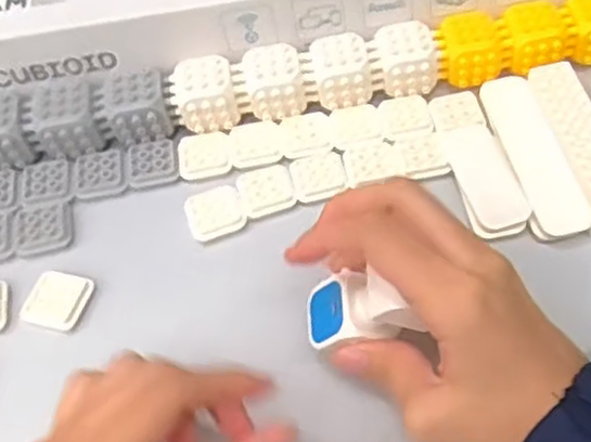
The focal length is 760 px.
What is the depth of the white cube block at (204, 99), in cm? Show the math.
Edges: (195, 57), (210, 132)
True span ≈ 4.1 cm
Span in the image = √((210 − 195)² + (132 − 57)²) = 76 px
Distance = focal length × true span / span in the image = 760 × 4.1 / 76 = 41.0 cm
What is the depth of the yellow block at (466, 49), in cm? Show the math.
Edges: (469, 12), (469, 88)
True span ≈ 4.3 cm
Span in the image = 88 − 12 = 76 px
Distance = focal length × true span / span in the image = 760 × 4.3 / 76 = 43.0 cm
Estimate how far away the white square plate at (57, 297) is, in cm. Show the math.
Edges: (70, 273), (43, 328)
True span ≈ 2.9 cm
Span in the image = √((70 − 43)² + (328 − 273)²) = 61 px
Distance = focal length × true span / span in the image = 760 × 2.9 / 61 = 36.1 cm
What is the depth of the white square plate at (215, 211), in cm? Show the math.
Edges: (187, 223), (241, 203)
True span ≈ 3.0 cm
Span in the image = √((241 − 187)² + (223 − 203)²) = 58 px
Distance = focal length × true span / span in the image = 760 × 3.0 / 58 = 39.3 cm
